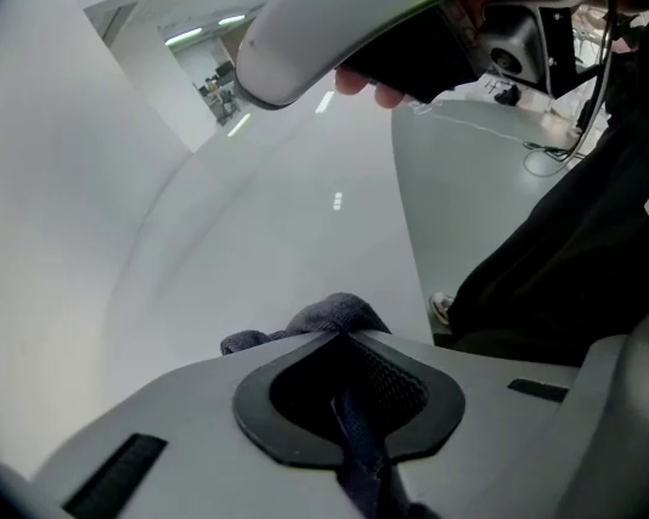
Query: What depth does the camera see the spot at [332, 163] at? [meters] Round it.
Result: 0.20 metres
Query: I want to know how far the spot at [461, 88] is from the spot at [216, 111]. [meters] Round it.
Result: 4.40 metres
Query: which one closer to camera, the spot at [216, 111] or the spot at [274, 142]?
Result: The spot at [274, 142]
Query: What is the Euclidean distance between the spot at [298, 181] and the spot at [406, 359]? [meters] Round it.
Result: 0.21 metres
Query: Of the spot at [441, 238] and the spot at [461, 88], which sits deeper in the scene?
Result: The spot at [461, 88]
Query: Depth to the spot at [406, 359], please. [meters] Round it.
Result: 0.07 metres
Query: Where along the depth axis is the spot at [298, 181], counting from the camera? [meters] Round it.
Result: 0.21 metres
